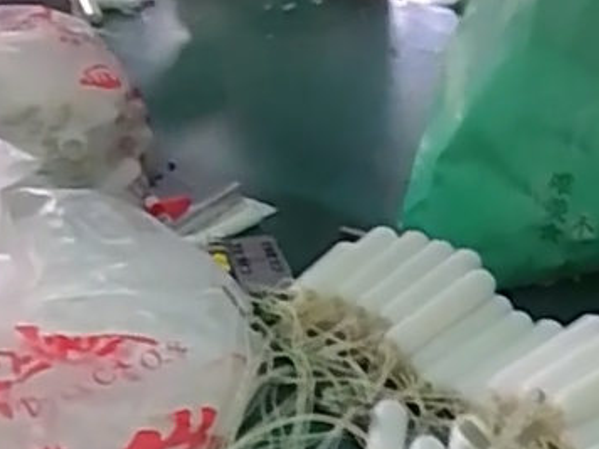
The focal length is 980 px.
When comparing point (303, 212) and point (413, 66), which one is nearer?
point (303, 212)

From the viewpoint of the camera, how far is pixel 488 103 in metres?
0.646

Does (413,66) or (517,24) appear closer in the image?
(517,24)

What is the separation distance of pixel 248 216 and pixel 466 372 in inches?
12.05

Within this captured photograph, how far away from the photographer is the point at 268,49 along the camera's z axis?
131.2 cm

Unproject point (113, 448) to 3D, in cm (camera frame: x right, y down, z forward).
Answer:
(-9.1, 11.0, 49.2)

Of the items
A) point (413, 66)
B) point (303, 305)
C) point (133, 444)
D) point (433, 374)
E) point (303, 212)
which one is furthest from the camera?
point (413, 66)

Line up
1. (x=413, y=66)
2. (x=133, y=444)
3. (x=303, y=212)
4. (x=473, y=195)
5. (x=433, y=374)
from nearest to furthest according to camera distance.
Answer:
(x=133, y=444), (x=433, y=374), (x=473, y=195), (x=303, y=212), (x=413, y=66)

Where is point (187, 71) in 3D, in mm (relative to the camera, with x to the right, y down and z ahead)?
(-142, -196, 1272)

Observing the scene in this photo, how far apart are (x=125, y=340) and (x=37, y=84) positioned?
264mm

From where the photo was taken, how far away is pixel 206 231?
2.507ft

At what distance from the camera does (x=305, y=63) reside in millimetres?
1288

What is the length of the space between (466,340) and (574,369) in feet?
0.297

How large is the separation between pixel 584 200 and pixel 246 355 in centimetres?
24.3

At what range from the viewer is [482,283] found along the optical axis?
59.7cm

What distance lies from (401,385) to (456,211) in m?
0.168

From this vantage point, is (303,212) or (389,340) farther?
(303,212)

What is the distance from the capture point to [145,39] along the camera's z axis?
4.275ft

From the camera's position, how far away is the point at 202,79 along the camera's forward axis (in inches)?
50.10

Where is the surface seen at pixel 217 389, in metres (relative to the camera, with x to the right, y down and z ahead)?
(-0.044, 0.089, 0.536)

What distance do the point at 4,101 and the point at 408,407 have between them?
37.7 centimetres

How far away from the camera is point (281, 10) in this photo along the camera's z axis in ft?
4.554

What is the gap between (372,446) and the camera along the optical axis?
1.655 ft
